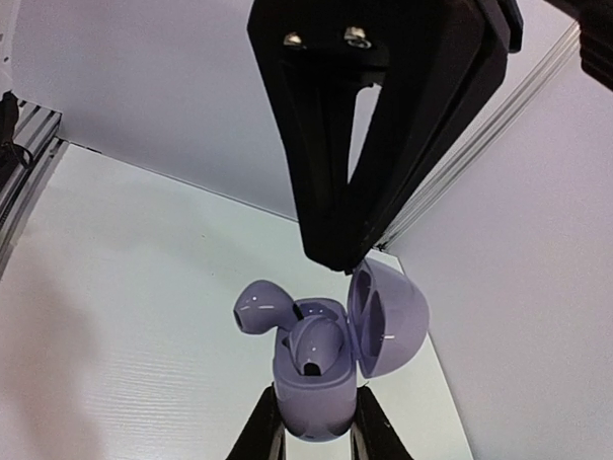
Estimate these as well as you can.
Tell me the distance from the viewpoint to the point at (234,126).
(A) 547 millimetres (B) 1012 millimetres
A
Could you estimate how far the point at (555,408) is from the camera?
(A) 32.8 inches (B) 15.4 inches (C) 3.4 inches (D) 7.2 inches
B
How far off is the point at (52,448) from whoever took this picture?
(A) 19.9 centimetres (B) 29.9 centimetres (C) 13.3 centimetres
A
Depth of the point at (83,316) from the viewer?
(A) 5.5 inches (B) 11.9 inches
B
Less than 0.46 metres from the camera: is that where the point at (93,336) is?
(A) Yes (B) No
A
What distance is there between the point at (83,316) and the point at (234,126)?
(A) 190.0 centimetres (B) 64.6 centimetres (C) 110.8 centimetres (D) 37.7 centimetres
D
